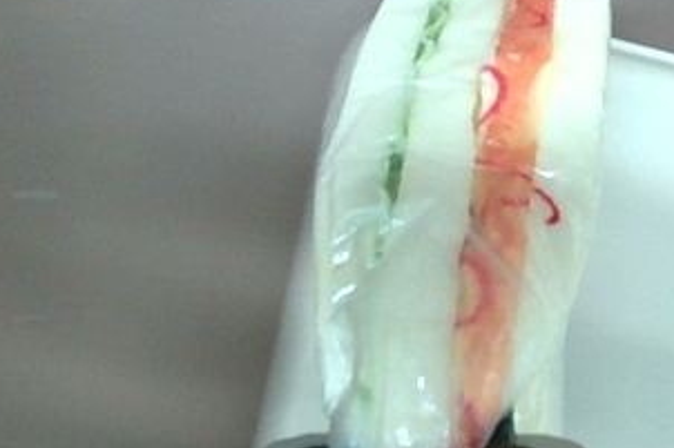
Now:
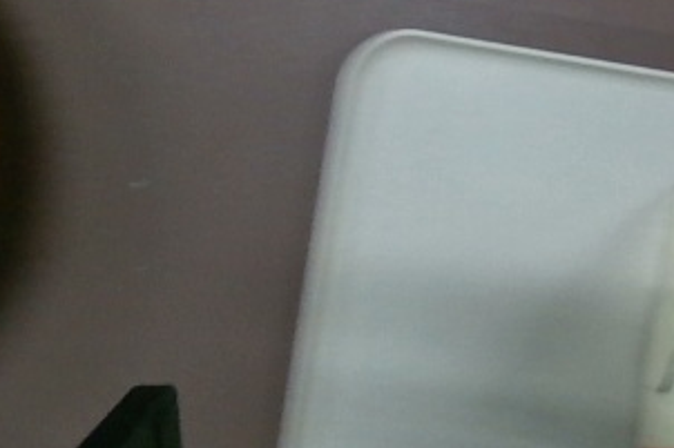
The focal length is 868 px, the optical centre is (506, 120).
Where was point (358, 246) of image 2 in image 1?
hidden
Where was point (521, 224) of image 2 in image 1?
[607, 283]
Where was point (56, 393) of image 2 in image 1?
out of view
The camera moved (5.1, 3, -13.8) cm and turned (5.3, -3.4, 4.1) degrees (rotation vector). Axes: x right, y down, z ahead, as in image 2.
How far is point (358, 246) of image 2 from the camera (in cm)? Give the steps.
Same point in image 1: hidden, so can't triangulate
Depth by eye ≈ 43.3 cm
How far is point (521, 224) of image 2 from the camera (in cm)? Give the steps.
Same point in image 1: (607, 283)
Lens distortion: small
Corrected for the turn = (607, 283) rotated by (-5.3, 3.4, -4.1) degrees = (677, 360)
Shift in x = 677 − 521 = 156 px
Pixels from centre = 677 − 506 = 171 px
Depth = (focal length × move right − pixels from centre × move ahead) ÷ shift = (868 × 5.1 − 171 × (-13.8)) ÷ 156 = (4426.8 − (-2359.8)) ÷ 156 = 6786.6 ÷ 156 = 43.5 cm
